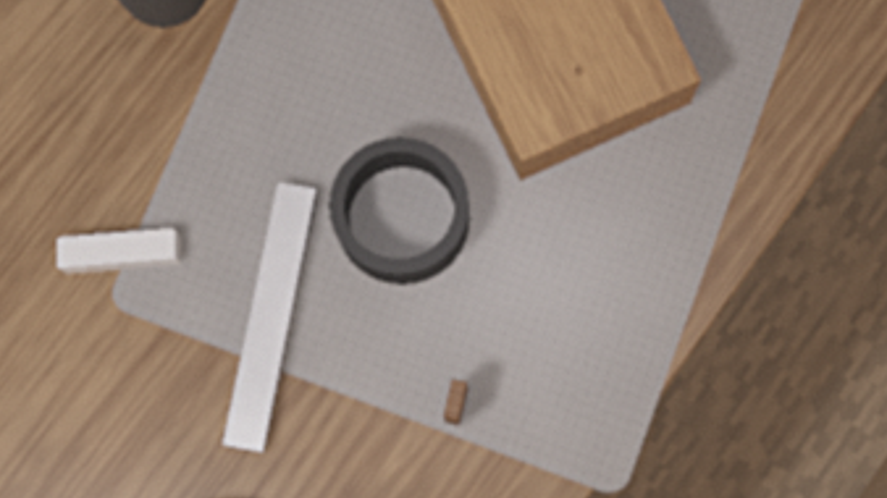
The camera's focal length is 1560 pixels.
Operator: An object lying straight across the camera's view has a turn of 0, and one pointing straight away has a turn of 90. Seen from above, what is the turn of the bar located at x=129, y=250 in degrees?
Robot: 4
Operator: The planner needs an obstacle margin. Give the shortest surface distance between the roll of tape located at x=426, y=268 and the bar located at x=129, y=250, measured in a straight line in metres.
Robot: 0.110
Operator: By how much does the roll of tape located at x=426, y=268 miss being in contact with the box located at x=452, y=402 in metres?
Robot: 0.079
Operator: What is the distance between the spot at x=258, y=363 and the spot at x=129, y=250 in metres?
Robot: 0.120
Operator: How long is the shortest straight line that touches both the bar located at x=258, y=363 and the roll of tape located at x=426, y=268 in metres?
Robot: 0.015
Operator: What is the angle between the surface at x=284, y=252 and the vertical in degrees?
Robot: 89
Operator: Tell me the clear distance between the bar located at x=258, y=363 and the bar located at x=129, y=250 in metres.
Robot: 0.058
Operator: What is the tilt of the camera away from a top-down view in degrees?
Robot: 11
